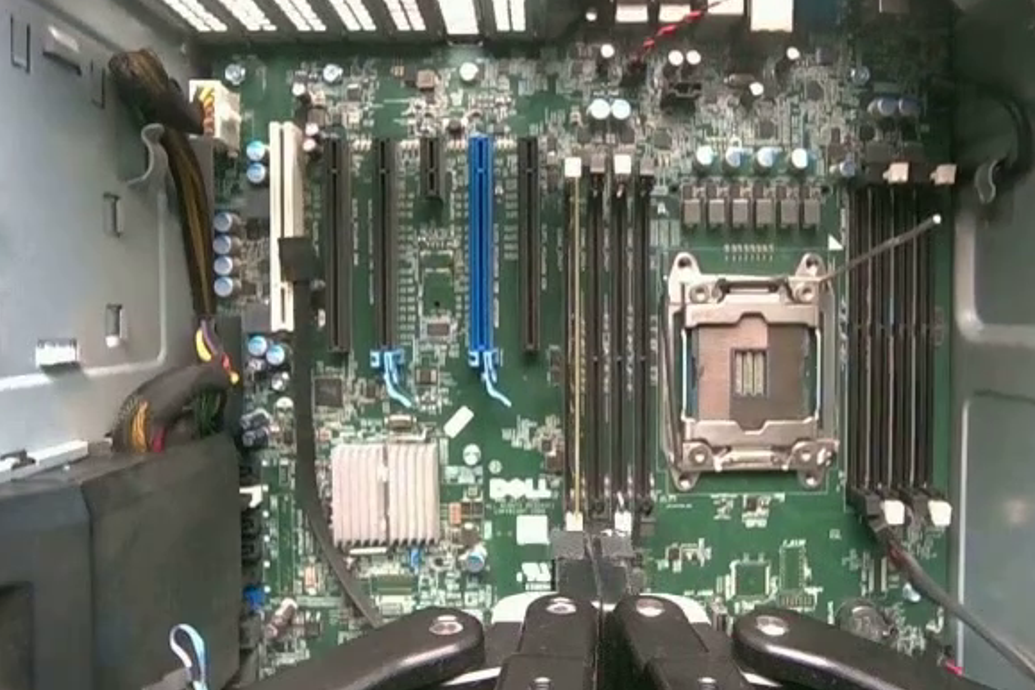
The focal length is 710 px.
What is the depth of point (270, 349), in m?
0.30
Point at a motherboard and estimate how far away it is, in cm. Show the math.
Location: (599, 322)
Endpoints: (245, 342), (944, 319)
Apparent size = sqrt((944 - 245)^2 + (342 - 319)^2) = 699 px
True size: about 30.5 cm
Depth = focal length * true size / apparent size = 710 * 30.5 / 699 = 31.0 cm
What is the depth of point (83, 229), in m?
0.23
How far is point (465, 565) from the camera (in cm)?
30.5
